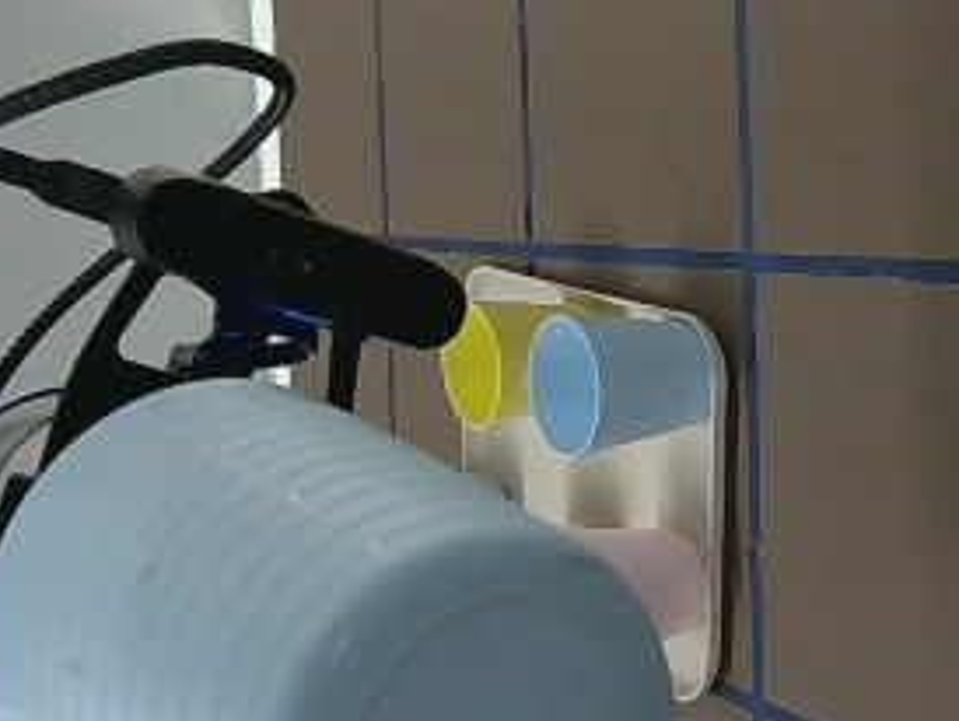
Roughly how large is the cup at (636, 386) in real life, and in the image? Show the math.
Actual span ≈ 9.9 cm
Edges: (530, 386), (712, 386)
Span in pixels = 712 − 530 = 182 px
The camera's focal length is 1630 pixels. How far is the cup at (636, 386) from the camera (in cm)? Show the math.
Depth = focal length × actual span / span in pixels = 1630 × 9.9 / 182 = 88.7 cm
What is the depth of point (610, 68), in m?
0.963
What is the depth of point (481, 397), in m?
0.970
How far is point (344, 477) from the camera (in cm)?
26.1
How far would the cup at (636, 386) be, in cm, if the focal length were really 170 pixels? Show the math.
Depth = focal length × actual span / span in pixels = 170 × 9.9 / 182 = 9.2 cm
